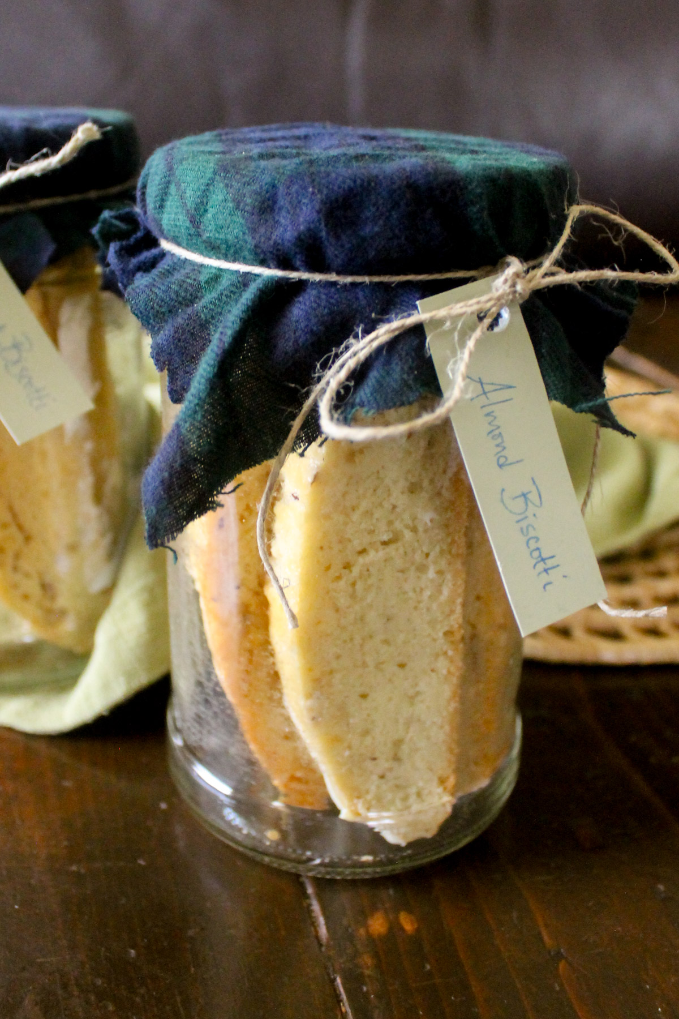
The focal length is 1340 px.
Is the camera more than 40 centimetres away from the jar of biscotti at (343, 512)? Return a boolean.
False
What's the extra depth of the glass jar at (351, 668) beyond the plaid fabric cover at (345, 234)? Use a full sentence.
Measured from the camera, the glass jar at (351, 668) sits behind the plaid fabric cover at (345, 234) by 4.7 centimetres.
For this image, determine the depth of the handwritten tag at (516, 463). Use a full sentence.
The distance between the lens and the handwritten tag at (516, 463) is 29.6 centimetres.
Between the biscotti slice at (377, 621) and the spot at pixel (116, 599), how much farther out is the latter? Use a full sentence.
Compared with the biscotti slice at (377, 621), the spot at pixel (116, 599) is farther from the lens by 9.6 centimetres.
